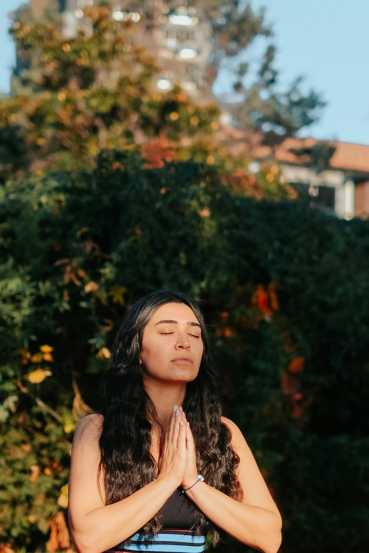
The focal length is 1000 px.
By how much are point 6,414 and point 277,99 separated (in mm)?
27015

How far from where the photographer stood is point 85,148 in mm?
19065

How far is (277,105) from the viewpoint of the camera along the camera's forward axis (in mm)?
32768

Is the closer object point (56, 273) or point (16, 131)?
point (56, 273)

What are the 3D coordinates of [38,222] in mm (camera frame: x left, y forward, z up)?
(1073, 7366, 400)

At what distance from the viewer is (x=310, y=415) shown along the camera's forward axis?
807 cm

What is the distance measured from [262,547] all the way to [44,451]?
167 inches

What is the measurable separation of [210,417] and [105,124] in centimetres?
1606

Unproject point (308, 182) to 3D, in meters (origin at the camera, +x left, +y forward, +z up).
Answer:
(-1.44, 11.68, 1.09)

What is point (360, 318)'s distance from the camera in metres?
7.75

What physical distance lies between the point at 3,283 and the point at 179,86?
39.9ft

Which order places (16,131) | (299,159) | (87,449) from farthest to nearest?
(299,159) → (16,131) → (87,449)

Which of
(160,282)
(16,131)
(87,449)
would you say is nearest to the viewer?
(87,449)

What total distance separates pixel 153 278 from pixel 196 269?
0.33 m

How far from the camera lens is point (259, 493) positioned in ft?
12.0

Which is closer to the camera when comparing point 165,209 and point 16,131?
point 165,209

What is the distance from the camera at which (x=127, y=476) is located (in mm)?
3431

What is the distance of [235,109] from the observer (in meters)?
33.3

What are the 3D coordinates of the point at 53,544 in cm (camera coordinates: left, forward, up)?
(100, 758, -204)

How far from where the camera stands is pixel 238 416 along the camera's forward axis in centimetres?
752

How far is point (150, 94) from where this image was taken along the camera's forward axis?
19.1 metres

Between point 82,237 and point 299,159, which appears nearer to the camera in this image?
point 82,237

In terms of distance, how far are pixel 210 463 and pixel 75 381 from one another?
3969 mm
